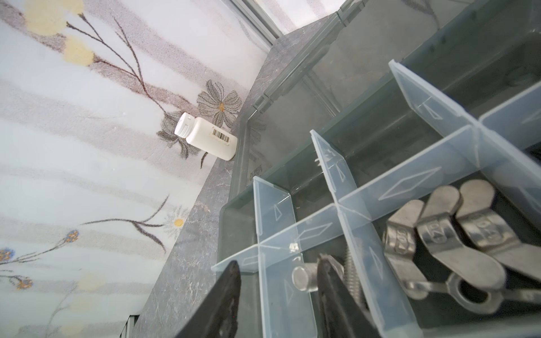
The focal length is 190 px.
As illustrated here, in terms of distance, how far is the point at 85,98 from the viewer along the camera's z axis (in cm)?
34.0

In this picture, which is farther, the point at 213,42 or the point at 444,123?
the point at 213,42

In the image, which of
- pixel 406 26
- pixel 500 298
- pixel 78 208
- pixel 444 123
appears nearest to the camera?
pixel 500 298

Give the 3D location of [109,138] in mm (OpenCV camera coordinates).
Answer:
(-326, -44, 370)

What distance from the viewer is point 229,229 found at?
22.2cm

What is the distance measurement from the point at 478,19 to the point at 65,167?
0.56m

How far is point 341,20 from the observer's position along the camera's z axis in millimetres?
278

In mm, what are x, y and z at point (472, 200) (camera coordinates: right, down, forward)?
(111, 21, 108)

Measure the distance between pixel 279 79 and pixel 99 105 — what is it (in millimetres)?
334

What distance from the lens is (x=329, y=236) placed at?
16.0 centimetres

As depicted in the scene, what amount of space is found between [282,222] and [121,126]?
1.262 feet

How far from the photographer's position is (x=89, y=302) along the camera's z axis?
1.358ft

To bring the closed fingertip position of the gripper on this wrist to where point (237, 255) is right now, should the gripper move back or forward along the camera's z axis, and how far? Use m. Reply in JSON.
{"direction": "forward", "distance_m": 0.071}

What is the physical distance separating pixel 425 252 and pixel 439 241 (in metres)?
0.02

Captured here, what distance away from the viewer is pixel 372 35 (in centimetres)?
22.2

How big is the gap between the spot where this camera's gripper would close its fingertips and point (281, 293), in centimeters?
6.1

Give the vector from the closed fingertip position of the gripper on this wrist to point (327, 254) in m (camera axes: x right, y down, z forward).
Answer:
(0.044, 0.024, 0.070)

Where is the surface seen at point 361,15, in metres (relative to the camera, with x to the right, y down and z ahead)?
(0.110, -0.181, 0.251)

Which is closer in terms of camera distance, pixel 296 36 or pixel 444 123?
pixel 444 123

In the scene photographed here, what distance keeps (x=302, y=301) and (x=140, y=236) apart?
1.454 ft

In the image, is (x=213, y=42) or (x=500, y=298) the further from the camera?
(x=213, y=42)

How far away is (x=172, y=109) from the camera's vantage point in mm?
414

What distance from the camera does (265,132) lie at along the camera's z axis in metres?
0.31

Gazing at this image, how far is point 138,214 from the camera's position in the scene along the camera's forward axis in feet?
1.40

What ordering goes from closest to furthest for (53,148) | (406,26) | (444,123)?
(444,123)
(406,26)
(53,148)

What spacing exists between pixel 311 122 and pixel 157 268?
505 millimetres

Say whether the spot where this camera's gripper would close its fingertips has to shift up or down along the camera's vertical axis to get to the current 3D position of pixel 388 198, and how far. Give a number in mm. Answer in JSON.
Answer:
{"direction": "up", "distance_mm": 29}
